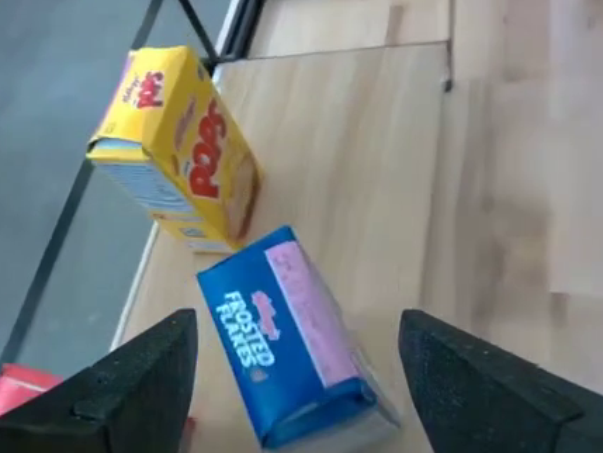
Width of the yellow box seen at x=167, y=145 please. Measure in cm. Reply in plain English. 7.6 cm wide.
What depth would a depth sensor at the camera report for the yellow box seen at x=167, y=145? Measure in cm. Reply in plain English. I'd estimate 23.2 cm.
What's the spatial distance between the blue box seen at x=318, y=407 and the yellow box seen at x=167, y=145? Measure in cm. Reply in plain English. approx 15.1 cm
